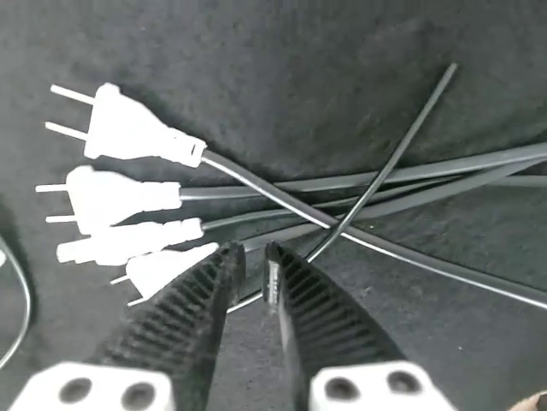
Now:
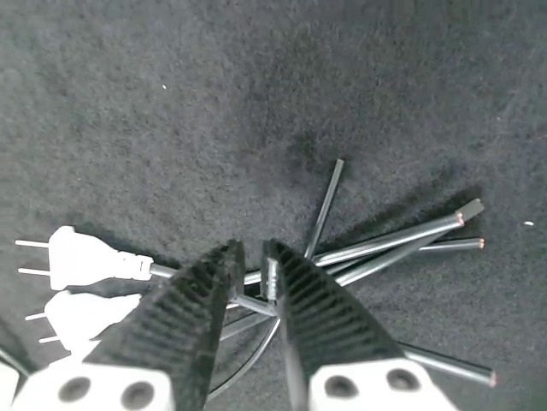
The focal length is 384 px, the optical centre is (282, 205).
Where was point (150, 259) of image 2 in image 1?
[204, 144]
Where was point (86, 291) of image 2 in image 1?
[115, 170]
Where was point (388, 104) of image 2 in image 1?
[521, 11]
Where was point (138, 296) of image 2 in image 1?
[179, 186]
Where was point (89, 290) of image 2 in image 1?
[120, 169]
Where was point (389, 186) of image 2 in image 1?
[492, 105]
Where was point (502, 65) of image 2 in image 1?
out of view
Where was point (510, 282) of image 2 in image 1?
out of view
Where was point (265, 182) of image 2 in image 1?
[361, 76]
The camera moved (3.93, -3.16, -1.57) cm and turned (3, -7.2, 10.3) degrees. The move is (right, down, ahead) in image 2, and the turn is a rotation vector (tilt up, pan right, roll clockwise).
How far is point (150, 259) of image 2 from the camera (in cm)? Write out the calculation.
Same point in image 1: (204, 144)
Lens distortion: small
Corrected for the turn = (204, 144) rotated by (-3, 7.2, -10.3) degrees = (246, 176)
Disparity in x = 246 - 150 = 96 px
Pixels from centre = 246 - 282 = -36 px
Depth = (focal length * move right - pixels from centre * move ahead) / disparity = (384 * 3.93 - (-36) * (-1.57)) / 96 = (1509.12 - 56.52) / 96 = 1452.6 / 96 = 15.1 cm
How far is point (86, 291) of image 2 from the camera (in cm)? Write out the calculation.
Same point in image 1: (115, 170)
Lens distortion: small
Corrected for the turn = (115, 170) rotated by (-3, 7.2, -10.3) degrees = (168, 216)
Disparity in x = 168 - 86 = 82 px
Pixels from centre = 168 - 282 = -114 px
Depth = (focal length * move right - pixels from centre * move ahead) / disparity = (384 * 3.93 - (-114) * (-1.57)) / 82 = (1509.12 - 178.98) / 82 = 1330.14 / 82 = 16.2 cm
